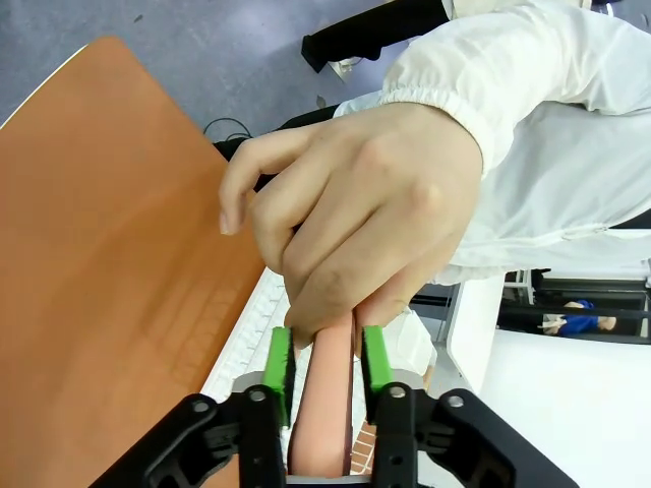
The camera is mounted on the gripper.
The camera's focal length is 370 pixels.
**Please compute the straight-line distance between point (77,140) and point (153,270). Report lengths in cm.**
I get 18cm.

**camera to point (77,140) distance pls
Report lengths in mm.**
Depth: 326mm.

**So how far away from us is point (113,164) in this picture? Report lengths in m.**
It's 0.36m away.

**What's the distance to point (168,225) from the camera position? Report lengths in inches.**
Maybe 17in.

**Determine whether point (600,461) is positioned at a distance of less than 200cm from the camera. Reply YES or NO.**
YES

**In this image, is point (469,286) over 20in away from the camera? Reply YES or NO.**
YES

